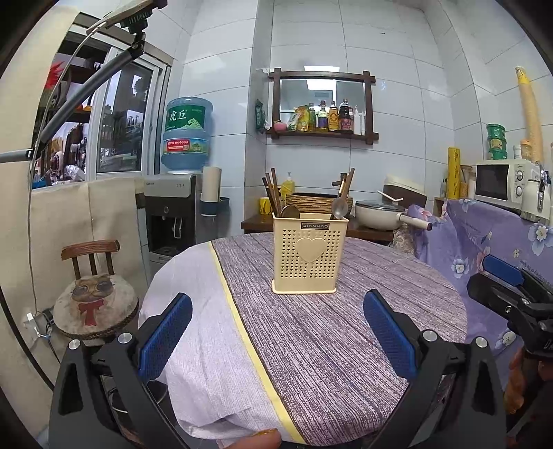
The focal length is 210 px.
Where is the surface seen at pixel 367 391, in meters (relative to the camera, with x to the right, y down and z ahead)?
(0.106, 0.186, 0.179)

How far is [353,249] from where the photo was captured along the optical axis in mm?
699

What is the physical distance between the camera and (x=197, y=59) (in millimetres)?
980

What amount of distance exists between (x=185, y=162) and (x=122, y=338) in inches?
41.21

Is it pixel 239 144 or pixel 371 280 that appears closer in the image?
pixel 371 280

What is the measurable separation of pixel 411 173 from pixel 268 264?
1311mm

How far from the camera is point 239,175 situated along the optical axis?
1.111m

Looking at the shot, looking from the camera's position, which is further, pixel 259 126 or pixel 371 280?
pixel 259 126

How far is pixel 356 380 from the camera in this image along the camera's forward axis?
0.653ft

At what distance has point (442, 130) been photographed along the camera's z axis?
1106 millimetres

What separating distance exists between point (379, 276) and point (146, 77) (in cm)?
148.1

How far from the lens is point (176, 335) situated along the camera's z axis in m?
0.086

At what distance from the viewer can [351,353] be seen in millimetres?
249

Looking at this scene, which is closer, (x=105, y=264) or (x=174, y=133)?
(x=105, y=264)

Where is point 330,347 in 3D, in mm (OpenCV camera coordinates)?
(76, 164, 262)

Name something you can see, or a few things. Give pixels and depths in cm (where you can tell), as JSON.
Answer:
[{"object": "metal spoon", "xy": [339, 208], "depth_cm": 42.5}, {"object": "pale cloth", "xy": [207, 328], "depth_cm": 29.1}, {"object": "wooden spoon", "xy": [289, 211], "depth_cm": 42.6}, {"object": "worktop", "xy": [332, 338], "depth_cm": 28.2}, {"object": "chair", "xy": [93, 294]}, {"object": "holder", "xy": [305, 255], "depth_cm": 39.4}]

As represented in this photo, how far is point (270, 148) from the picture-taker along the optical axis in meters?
1.431

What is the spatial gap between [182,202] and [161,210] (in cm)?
14.3
